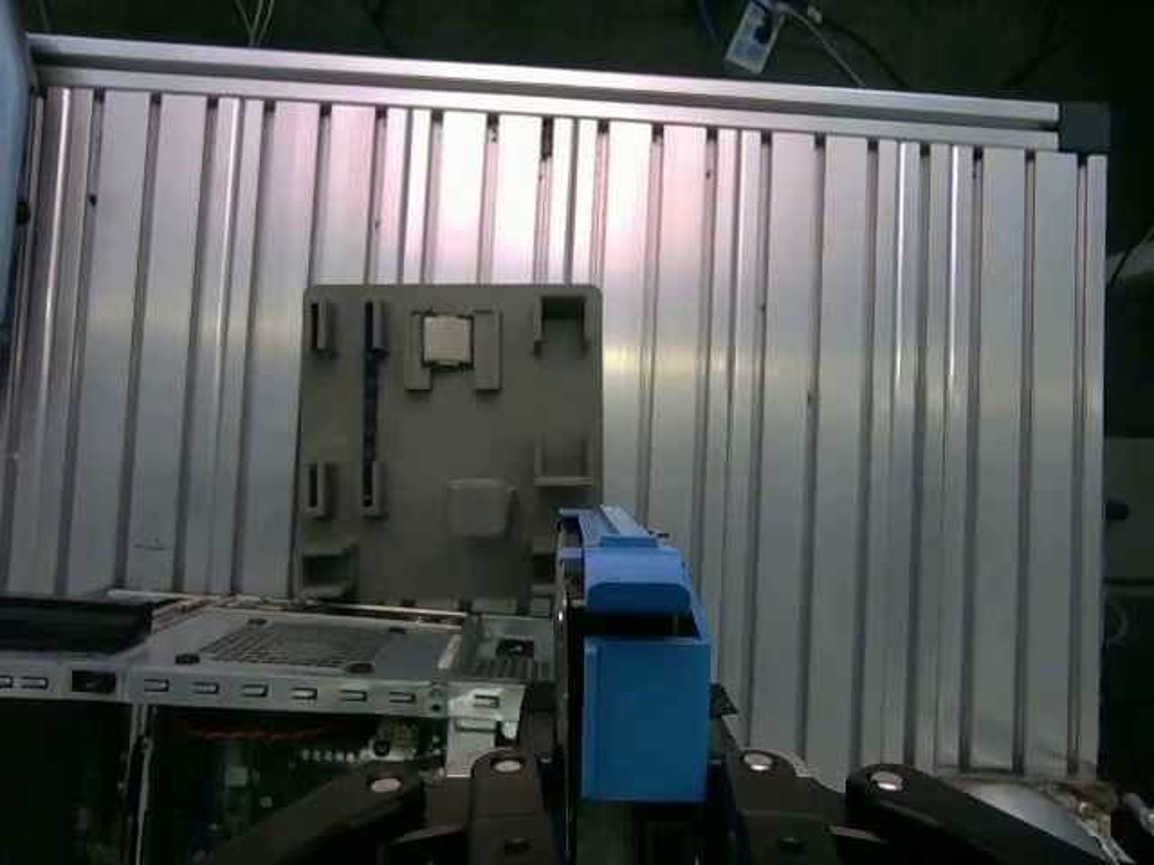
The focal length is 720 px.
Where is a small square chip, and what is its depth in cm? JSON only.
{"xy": [446, 337], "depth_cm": 48.9}
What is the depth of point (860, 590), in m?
0.510
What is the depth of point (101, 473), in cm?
49.3
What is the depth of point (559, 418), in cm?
49.7
